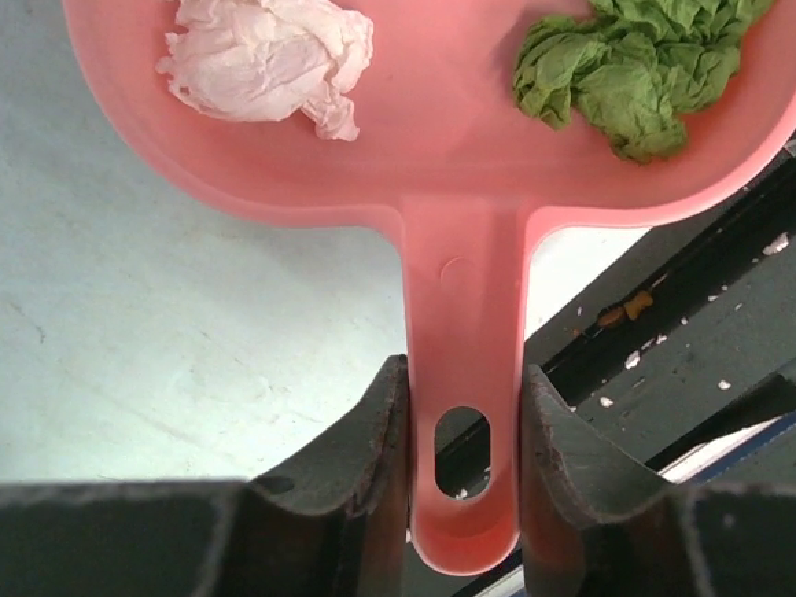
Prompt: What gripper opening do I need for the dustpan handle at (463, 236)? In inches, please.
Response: 0.9 inches.

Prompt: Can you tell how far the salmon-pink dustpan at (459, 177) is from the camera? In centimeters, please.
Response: 13.1 centimeters.

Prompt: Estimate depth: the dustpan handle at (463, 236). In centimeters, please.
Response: 12.0 centimeters.

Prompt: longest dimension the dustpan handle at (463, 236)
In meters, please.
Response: 0.081 meters.

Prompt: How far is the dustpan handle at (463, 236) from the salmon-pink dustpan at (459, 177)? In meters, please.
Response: 0.018 meters.

